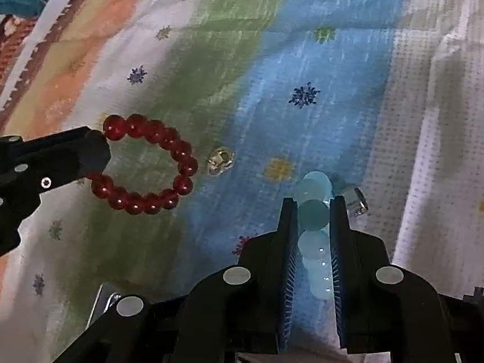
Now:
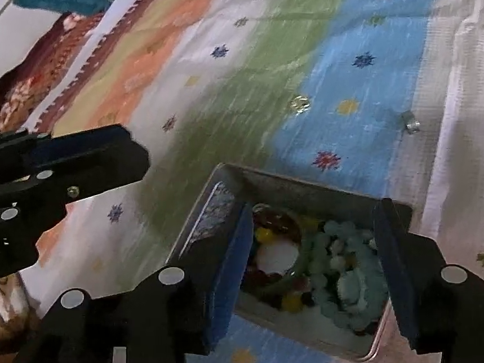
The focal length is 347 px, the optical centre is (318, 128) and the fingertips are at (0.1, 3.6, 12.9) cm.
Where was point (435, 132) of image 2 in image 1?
[395, 218]
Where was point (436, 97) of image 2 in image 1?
[400, 162]
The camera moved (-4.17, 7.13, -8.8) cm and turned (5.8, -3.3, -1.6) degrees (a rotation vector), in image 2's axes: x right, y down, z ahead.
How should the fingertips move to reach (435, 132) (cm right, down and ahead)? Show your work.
In image 1: (395, 218)
Lens distortion: small
Corrected for the turn = (395, 218) rotated by (-5.8, 3.3, 1.6) degrees = (416, 261)
Shift in y = 261 − 132 = 129 px
Pixels from centre = 261 − 128 = 133 px
Depth = (focal length × move down − pixels from centre × move ahead) ÷ shift = (347 × 7.13 − 133 × (-8.8)) ÷ 129 = (2474.11 − (-1170.4)) ÷ 129 = 3644.51 ÷ 129 = 28.3 cm
Right of the camera ≈ 9.9 cm
Down from the camera ≈ 0.3 cm
Offset = (right, down, depth) − fingertips = (9.9, 0.3, 28.3) − (0.1, 3.6, 12.9) = (9.8, -3.3, 15.4) cm
Between the fingers? no
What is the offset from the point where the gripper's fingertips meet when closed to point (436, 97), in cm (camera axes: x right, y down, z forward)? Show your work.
In image 1: (400, 162)
Lens distortion: small
Corrected for the turn = (400, 162) rotated by (-5.8, 3.3, 1.6) degrees = (421, 201)
Shift in y = 201 − 97 = 104 px
Pixels from centre = 201 − 128 = 73 px
Depth = (focal length × move down − pixels from centre × move ahead) ÷ shift = (347 × 7.13 − 73 × (-8.8)) ÷ 104 = (2474.11 − (-642.4)) ÷ 104 = 3116.51 ÷ 104 = 30.0 cm
Right of the camera ≈ 10.6 cm
Down from the camera ≈ -2.7 cm
Offset = (right, down, depth) − fingertips = (10.6, -2.7, 30.0) − (0.1, 3.6, 12.9) = (10.5, -6.3, 17.1) cm
Between the fingers? no
